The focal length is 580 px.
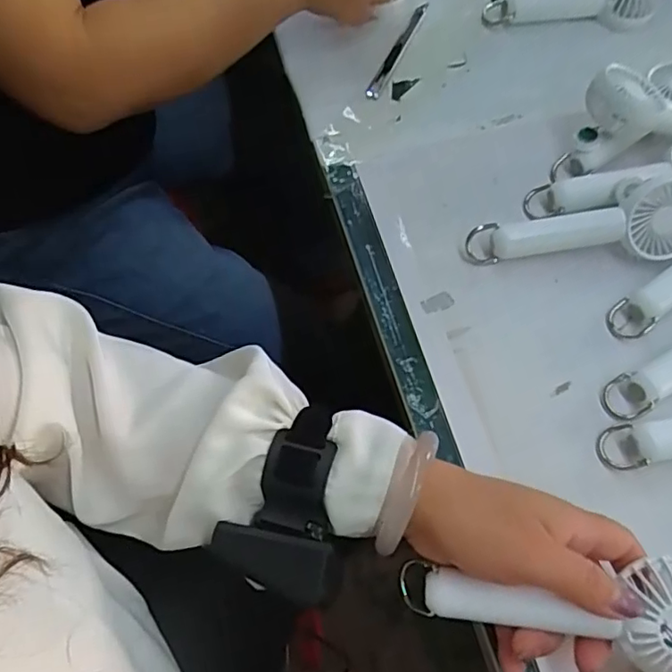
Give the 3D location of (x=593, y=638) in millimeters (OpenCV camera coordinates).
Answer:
(130, 153, 285)

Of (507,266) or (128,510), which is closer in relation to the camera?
(128,510)

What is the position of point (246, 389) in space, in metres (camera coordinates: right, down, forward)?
(-0.048, 0.029, 0.310)

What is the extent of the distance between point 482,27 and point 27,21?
39.6 centimetres

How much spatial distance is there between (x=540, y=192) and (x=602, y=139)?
67 mm

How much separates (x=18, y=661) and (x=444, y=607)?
0.20 metres

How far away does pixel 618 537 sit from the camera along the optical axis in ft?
0.97

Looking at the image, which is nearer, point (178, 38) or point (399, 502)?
point (399, 502)

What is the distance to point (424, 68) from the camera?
1.727 ft

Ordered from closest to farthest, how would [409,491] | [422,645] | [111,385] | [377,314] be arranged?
[409,491]
[111,385]
[377,314]
[422,645]

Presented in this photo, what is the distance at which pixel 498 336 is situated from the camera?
40.5 centimetres

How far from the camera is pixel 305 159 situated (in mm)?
791

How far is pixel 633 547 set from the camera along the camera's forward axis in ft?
0.97

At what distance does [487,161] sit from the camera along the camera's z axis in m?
0.48

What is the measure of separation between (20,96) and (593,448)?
18.25 inches

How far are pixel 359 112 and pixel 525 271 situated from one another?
0.20m

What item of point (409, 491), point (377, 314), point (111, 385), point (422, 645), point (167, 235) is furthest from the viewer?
point (422, 645)

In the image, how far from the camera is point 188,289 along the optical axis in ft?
2.11

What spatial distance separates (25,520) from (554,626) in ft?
0.81

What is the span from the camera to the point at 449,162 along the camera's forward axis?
0.47 metres

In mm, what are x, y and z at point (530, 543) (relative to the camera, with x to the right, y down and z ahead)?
(93, 99, 271)

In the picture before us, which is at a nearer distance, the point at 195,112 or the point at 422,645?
the point at 195,112

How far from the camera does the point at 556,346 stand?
15.87 inches
